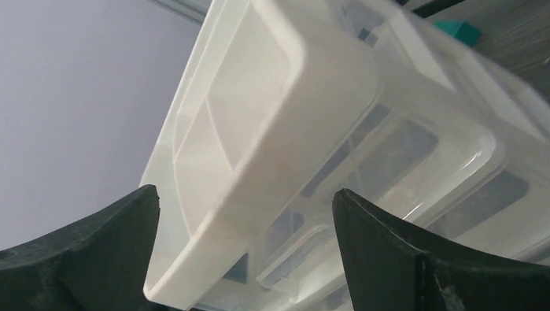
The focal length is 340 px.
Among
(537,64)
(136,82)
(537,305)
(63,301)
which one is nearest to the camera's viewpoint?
(537,305)

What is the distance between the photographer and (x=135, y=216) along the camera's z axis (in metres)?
0.12

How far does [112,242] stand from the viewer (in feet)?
0.32

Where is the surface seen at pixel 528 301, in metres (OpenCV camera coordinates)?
(0.036, 0.021, 0.051)

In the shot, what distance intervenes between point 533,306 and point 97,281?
0.304 ft

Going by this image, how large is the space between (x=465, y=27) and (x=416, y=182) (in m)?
0.29

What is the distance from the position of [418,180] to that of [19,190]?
670mm

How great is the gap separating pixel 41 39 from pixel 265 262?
677 millimetres

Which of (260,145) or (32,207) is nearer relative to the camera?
(260,145)

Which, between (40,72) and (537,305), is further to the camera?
(40,72)

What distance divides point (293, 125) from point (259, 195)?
0.04 meters

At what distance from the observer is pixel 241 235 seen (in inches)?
6.69

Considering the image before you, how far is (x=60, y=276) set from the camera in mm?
70

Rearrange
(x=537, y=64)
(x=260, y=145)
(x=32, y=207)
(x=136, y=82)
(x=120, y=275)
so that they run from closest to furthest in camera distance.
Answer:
(x=120, y=275), (x=260, y=145), (x=537, y=64), (x=32, y=207), (x=136, y=82)

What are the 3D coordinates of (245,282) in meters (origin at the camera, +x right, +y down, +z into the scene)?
(-0.019, 0.081, 0.216)

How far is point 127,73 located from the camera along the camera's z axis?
67.7 centimetres

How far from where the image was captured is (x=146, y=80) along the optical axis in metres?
0.69

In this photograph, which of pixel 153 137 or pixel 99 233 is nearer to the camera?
pixel 99 233

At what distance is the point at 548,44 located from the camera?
0.984ft

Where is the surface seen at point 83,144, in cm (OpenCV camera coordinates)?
(-36.7, -2.1, 62.7)

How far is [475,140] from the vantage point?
15.0 cm

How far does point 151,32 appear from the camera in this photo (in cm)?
70.8
